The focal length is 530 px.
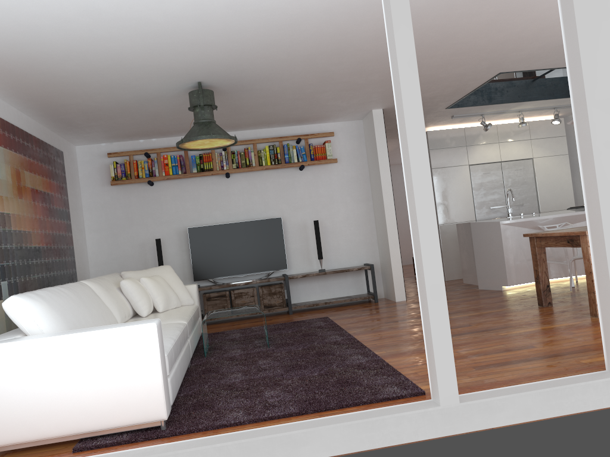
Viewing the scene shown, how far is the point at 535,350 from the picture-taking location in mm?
3613

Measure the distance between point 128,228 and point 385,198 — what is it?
3.38 m

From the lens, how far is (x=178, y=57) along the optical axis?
421cm

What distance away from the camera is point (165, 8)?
132 inches

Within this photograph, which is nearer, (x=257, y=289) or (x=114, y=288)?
(x=114, y=288)

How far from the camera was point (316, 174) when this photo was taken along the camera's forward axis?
287 inches

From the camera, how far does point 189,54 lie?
4173 mm

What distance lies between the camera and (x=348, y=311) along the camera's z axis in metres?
6.46

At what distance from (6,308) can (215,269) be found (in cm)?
395

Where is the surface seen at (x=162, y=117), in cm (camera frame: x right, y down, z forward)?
(-161, -126, 598)

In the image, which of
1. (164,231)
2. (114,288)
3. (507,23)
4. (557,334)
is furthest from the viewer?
(164,231)

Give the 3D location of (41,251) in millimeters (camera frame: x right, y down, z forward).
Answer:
(-2600, 226, 5211)

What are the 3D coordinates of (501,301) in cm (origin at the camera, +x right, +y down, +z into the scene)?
(218, 81, 584)

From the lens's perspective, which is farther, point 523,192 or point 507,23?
point 523,192

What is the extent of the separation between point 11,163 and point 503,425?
177 inches

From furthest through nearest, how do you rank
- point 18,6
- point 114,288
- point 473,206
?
1. point 473,206
2. point 114,288
3. point 18,6

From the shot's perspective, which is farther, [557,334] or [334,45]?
[334,45]

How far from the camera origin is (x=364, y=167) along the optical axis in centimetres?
737

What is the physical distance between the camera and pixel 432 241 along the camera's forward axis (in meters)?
2.28

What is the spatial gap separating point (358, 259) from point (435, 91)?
244 centimetres

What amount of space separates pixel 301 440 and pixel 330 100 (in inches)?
179

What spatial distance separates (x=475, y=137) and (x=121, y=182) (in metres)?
5.53

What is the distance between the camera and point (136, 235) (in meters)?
6.94
